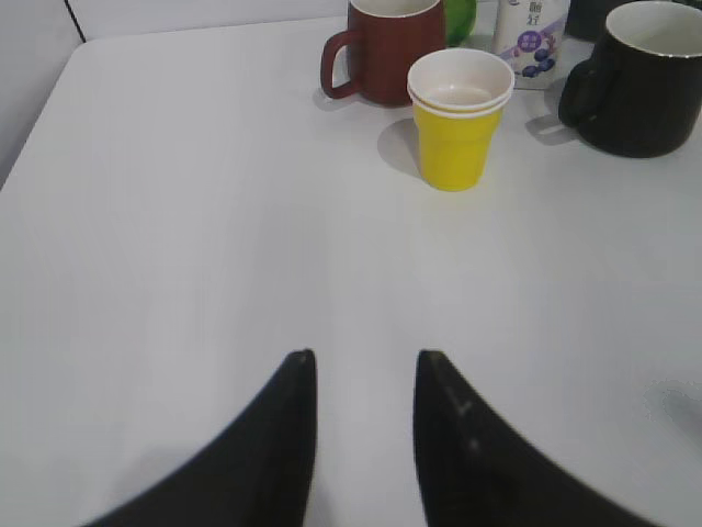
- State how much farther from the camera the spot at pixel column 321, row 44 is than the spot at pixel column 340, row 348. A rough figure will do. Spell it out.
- Ten inches.
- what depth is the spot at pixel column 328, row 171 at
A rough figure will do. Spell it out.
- Seventeen inches.
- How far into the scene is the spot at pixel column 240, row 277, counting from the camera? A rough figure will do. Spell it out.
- Fifteen inches.
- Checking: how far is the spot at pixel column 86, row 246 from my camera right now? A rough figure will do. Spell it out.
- Sixteen inches.
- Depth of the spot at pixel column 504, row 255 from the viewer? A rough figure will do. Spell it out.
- Fourteen inches.
